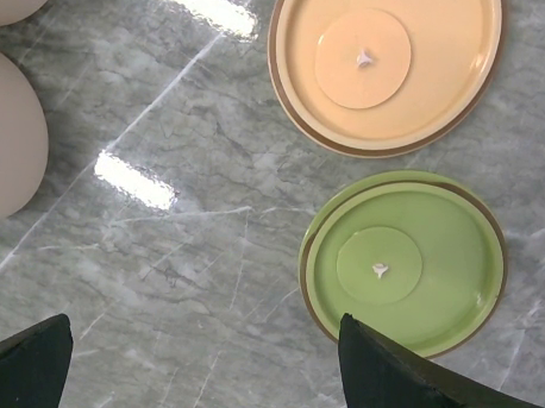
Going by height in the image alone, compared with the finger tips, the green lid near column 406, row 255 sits higher.
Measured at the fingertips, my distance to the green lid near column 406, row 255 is 6.3 inches.
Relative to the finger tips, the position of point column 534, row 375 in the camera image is lower.
